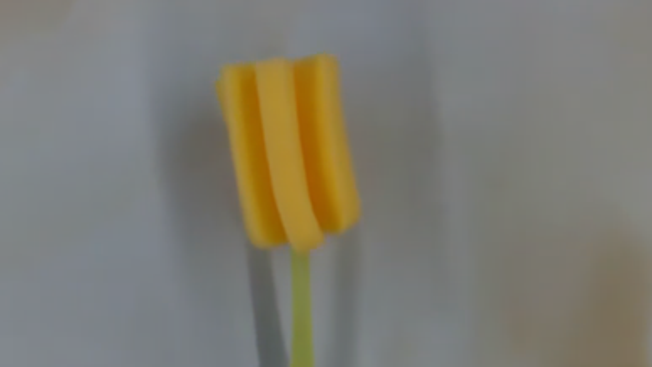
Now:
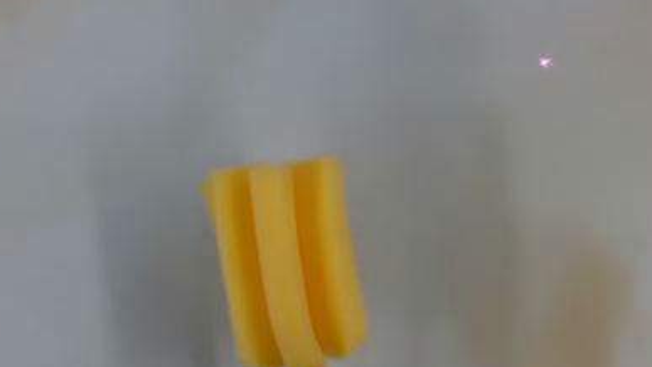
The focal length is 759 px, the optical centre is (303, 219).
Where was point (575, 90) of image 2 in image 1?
[596, 78]
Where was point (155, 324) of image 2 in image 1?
[197, 319]
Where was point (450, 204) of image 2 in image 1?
[480, 193]
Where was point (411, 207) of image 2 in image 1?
[443, 197]
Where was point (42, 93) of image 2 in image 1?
[80, 97]
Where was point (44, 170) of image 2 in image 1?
[83, 173]
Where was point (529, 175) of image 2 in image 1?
[556, 163]
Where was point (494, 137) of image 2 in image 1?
[520, 126]
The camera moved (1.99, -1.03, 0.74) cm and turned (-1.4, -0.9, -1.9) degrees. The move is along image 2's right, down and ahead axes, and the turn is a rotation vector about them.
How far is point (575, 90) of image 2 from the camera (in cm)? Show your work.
Same point in image 1: (596, 78)
Lens distortion: small
Without the rotation = (596, 78) rotated by (1.4, 0.9, 1.9) degrees = (616, 68)
Parallax in x = 616 - 575 = 41 px
Pixels from centre = 616 - 303 = 313 px
Depth = (focal length * move right - pixels from centre * move ahead) / parallax = (759 * 1.99 - 313 * 0.74) / 41 = (1510.41 - 231.62) / 41 = 1278.79 / 41 = 31.2 cm
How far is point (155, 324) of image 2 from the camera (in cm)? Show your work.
Same point in image 1: (197, 319)
Lens distortion: small
Without the rotation = (197, 319) rotated by (1.4, 0.9, 1.9) degrees = (206, 297)
Parallax in x = 206 - 155 = 51 px
Pixels from centre = 206 - 303 = -97 px
Depth = (focal length * move right - pixels from centre * move ahead) / parallax = (759 * 1.99 - (-97) * 0.74) / 51 = (1510.41 - (-71.78)) / 51 = 1582.19 / 51 = 31.0 cm
